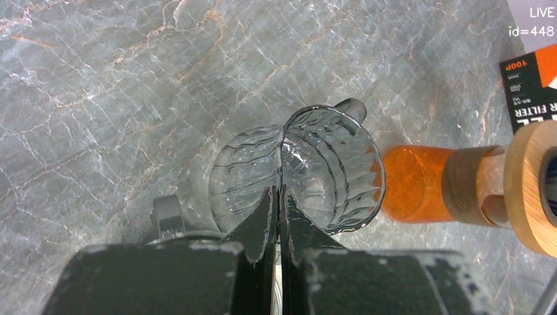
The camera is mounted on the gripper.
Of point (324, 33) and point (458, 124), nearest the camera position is point (324, 33).
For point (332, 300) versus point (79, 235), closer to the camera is point (332, 300).
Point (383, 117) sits 12.9 inches from the camera.
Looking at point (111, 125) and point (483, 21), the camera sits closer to point (111, 125).
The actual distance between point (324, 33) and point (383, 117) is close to 4.5 inches.
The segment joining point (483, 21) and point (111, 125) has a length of 20.4 inches.
